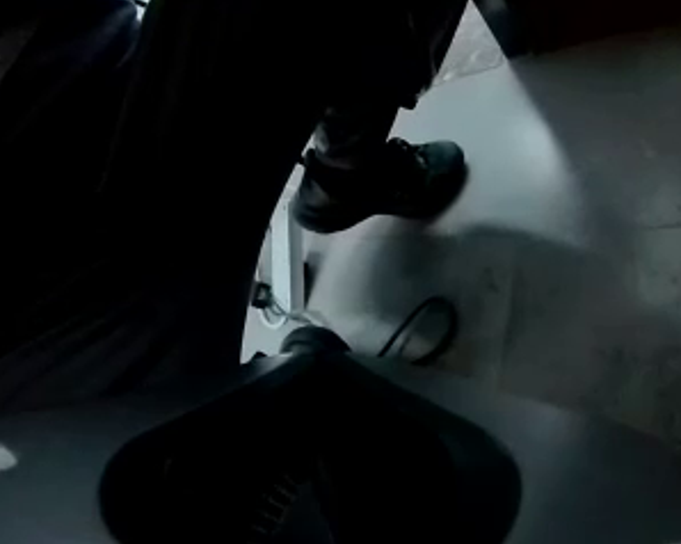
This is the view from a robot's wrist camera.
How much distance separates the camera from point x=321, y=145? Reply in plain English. Relative to the camera, point x=321, y=145 sits at a depth of 38.8cm.
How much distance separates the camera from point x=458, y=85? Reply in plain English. Relative to the camera, point x=458, y=85 sits at a depth of 51.6cm.
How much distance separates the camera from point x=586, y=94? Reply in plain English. Relative to the camera, point x=586, y=94 sits at a depth of 35.7cm.
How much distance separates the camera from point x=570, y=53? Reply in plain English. Relative to the camera, point x=570, y=53 sits at a depth of 38.2cm.
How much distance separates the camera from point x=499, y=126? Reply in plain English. Relative to the camera, point x=499, y=126 sits at a depth of 44.2cm.
